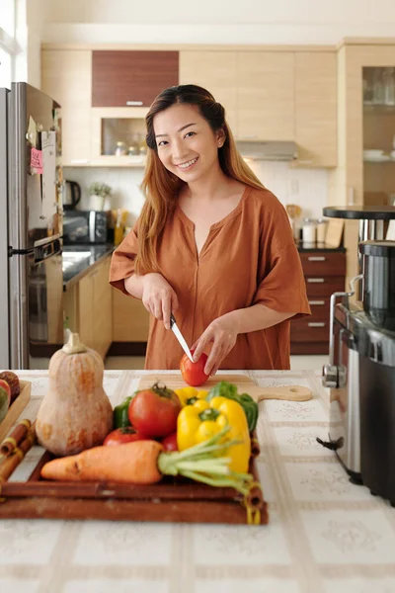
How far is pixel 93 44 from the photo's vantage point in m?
5.18

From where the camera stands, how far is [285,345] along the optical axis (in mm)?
2025

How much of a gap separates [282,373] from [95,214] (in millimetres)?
3782

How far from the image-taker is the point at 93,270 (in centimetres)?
438

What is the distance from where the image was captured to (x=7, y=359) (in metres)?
3.07

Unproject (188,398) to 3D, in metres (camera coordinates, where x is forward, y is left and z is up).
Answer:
(1.15, 0.02, -0.17)

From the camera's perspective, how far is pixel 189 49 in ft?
17.0

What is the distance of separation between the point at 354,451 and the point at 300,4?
5.09 metres

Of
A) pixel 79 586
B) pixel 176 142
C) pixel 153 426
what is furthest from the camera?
pixel 176 142

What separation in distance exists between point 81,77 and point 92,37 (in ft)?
1.10

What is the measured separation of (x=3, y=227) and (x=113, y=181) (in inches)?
109

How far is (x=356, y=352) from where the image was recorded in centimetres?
105

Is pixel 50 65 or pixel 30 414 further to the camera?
pixel 50 65

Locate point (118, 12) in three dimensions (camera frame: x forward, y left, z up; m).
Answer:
(5.43, 0.63, 2.25)

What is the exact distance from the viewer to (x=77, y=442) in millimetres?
1069

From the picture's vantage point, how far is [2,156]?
2.98 metres

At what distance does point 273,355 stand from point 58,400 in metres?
1.04

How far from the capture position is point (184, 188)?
2.05 m

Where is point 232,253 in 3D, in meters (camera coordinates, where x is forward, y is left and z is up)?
(1.91, -0.10, 0.12)

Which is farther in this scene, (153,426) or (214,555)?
(153,426)

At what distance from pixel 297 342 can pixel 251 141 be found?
5.18ft

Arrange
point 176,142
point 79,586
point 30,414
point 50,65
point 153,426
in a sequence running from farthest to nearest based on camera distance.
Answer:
point 50,65
point 176,142
point 30,414
point 153,426
point 79,586

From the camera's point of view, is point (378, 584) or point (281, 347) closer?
point (378, 584)
